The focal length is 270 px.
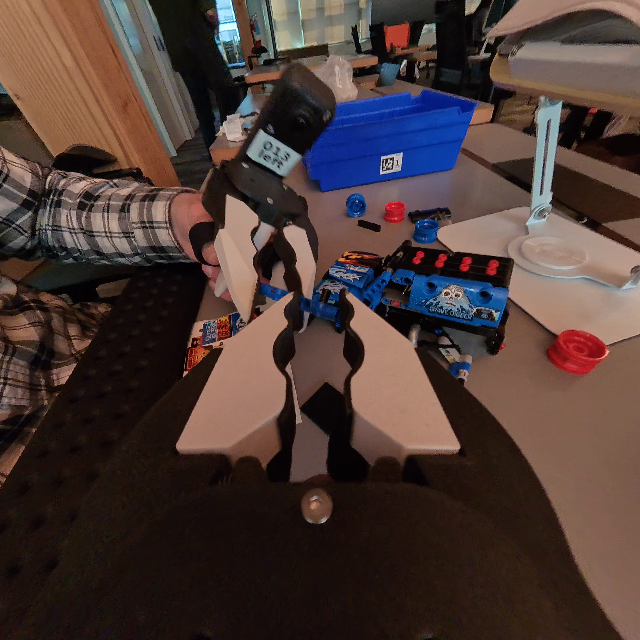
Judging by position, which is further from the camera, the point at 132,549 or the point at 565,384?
the point at 565,384

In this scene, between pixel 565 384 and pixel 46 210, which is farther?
pixel 46 210

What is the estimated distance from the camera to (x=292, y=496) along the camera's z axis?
5.1 centimetres

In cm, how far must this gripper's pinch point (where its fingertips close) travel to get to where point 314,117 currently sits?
14.3

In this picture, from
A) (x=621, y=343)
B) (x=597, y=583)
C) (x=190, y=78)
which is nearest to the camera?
(x=597, y=583)

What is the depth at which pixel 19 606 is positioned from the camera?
0.138m

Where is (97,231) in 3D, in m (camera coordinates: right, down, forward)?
(-0.255, -0.101, 0.309)

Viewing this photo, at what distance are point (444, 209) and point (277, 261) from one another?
11.75 inches

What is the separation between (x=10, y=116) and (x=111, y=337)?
270.2cm

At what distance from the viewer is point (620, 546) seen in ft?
0.473

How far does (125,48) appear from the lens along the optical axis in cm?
304.4

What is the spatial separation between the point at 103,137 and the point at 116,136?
26 mm

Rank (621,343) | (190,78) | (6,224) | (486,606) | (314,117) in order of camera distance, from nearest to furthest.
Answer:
(486,606), (314,117), (621,343), (6,224), (190,78)

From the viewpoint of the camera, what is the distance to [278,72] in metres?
1.469

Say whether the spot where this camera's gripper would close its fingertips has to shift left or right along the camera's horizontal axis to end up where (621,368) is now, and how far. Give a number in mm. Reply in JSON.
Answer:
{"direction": "right", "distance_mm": 238}

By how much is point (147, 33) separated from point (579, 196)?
5.475 metres

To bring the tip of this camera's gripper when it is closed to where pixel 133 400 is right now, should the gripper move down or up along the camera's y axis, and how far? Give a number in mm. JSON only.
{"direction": "down", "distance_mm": 80}

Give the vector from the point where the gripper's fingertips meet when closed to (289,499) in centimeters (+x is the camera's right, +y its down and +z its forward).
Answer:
(-0.6, 4.8, -10.2)

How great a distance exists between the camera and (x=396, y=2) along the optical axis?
4.102m

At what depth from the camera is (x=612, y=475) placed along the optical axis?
166mm

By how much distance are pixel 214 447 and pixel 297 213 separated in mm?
217

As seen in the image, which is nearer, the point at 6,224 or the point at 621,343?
the point at 621,343

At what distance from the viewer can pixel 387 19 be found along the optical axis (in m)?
4.258

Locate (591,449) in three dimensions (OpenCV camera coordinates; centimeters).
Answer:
(17.9, 8.5, 17.7)

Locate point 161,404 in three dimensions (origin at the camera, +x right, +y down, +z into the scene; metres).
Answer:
(-0.043, 0.023, 0.073)

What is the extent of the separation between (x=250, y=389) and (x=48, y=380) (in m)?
0.296

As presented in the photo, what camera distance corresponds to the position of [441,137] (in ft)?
1.553
